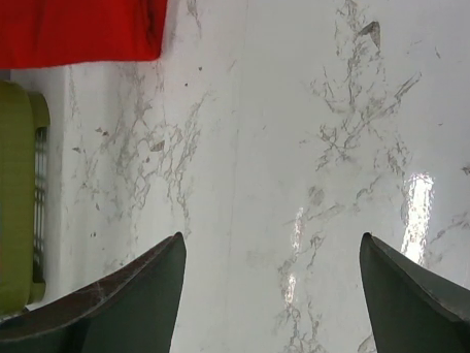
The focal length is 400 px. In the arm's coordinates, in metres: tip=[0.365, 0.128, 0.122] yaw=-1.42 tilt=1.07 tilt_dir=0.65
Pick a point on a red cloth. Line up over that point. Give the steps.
Red cloth: at (34, 3)
Where the gripper would land: (397, 227)
Error right in the picture ≈ -0.292 m
Error up in the picture ≈ 0.190 m
Picture right, in the arm's axes = (cos(yaw), sin(yaw)) = (cos(-1.42), sin(-1.42)) = (0.150, -0.989)
Picture up, in the arm's axes = (-sin(yaw), cos(yaw)) = (0.989, 0.150)
Move = error right × picture right + error up × picture up = -0.292 × (0.150, -0.989) + 0.190 × (0.989, 0.150) = (0.144, 0.317) m
New position = tip + move = (0.365, 0.128) + (0.144, 0.317) = (0.509, 0.445) m
Distance to move = √(0.144² + 0.317²) = 0.348 m
Lined up before moving (within 0.02 m)? 0.348 ≥ 0.02, so no
